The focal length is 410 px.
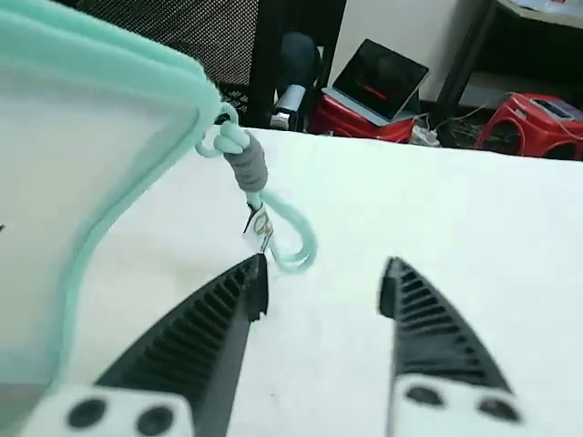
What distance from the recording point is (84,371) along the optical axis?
0.786ft

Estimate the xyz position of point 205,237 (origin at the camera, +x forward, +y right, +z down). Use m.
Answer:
(0.343, -0.080, 0.015)

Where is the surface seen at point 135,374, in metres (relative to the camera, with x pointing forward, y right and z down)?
(0.088, -0.035, 0.033)

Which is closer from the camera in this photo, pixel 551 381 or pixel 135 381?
pixel 135 381

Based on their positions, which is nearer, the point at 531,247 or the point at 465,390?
the point at 465,390

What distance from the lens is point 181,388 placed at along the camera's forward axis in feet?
0.286

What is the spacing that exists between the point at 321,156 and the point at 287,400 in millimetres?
286

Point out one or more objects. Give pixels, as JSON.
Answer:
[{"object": "grey bead", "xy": [249, 164]}]

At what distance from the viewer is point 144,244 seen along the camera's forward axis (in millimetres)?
327

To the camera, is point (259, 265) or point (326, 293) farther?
point (326, 293)

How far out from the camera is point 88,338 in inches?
10.14

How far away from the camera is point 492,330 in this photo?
1.019 feet

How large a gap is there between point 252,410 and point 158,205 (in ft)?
0.658

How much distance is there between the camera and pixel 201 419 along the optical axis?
84 mm

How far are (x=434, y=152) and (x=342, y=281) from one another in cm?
26.6

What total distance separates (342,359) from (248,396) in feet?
0.218

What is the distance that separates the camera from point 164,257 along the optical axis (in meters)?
0.320

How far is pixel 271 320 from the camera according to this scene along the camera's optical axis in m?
0.289
